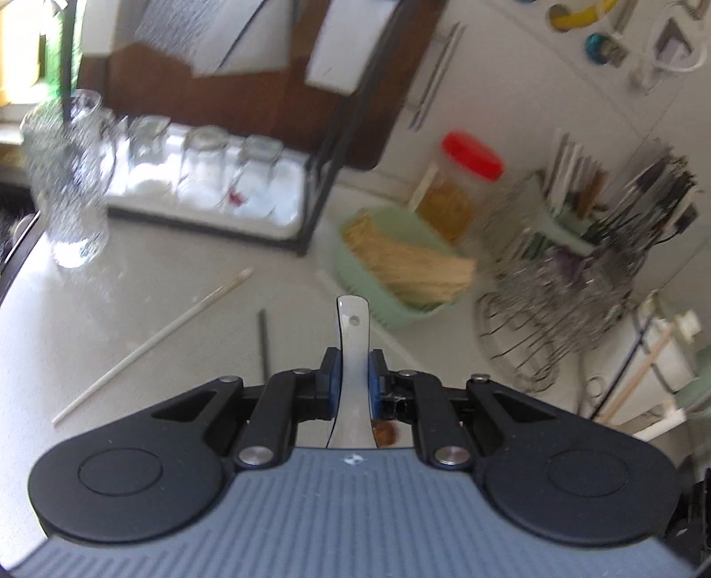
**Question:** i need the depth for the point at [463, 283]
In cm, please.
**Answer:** 32.3 cm

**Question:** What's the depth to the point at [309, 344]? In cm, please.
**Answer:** 31.4 cm

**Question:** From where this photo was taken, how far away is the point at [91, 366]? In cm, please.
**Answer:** 20.8 cm

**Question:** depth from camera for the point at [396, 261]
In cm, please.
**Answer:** 34.3 cm

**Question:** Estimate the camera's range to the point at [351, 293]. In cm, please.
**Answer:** 37.4 cm

